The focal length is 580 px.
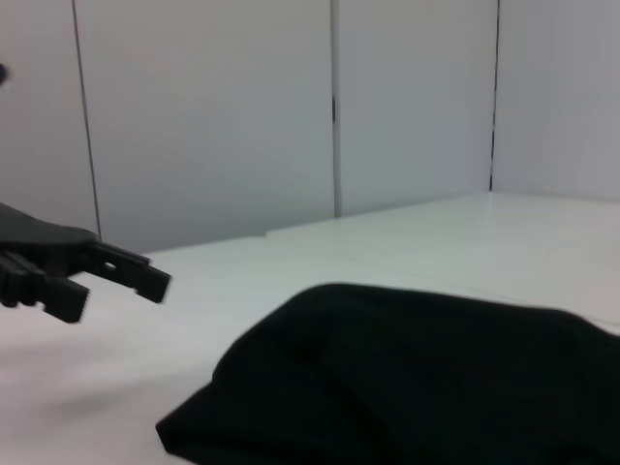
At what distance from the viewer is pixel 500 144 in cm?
122.0

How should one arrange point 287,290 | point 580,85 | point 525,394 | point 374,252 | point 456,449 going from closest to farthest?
point 456,449 < point 525,394 < point 287,290 < point 374,252 < point 580,85

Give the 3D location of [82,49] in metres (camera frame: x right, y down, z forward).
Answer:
(-0.325, -0.257, 0.827)

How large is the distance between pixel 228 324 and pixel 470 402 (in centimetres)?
23.9

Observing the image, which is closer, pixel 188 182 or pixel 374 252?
pixel 374 252

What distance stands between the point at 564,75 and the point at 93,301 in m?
0.909

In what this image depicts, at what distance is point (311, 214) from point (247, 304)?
1.603 feet

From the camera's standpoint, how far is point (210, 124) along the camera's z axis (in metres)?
0.930

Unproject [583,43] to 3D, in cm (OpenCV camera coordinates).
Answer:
(47.3, -33.7, 104.7)

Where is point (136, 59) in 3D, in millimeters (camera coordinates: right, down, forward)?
(-261, -253, 860)

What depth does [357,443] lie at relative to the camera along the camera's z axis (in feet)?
1.067

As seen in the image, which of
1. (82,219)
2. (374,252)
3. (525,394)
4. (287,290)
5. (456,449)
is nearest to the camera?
(456,449)

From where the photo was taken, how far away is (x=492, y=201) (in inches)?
45.45

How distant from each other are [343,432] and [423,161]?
880 mm

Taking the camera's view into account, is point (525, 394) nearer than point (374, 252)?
Yes

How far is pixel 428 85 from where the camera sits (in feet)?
3.683

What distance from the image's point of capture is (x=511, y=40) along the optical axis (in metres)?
1.160

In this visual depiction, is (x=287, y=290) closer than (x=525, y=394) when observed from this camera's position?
No

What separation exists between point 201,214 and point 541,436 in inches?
28.00

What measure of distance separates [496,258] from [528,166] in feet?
1.721

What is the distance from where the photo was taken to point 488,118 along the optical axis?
121.5 cm

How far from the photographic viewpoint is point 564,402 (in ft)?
1.195

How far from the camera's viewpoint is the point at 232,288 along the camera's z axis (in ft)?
2.092
